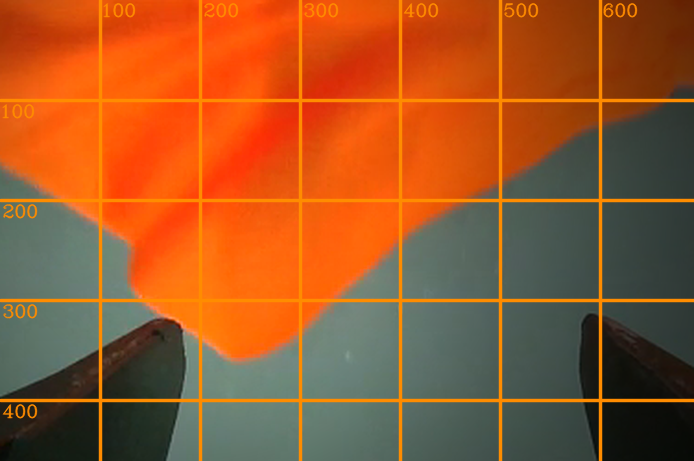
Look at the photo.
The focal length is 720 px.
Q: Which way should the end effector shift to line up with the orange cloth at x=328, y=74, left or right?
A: left
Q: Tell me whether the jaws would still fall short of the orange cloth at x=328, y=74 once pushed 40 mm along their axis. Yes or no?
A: Yes
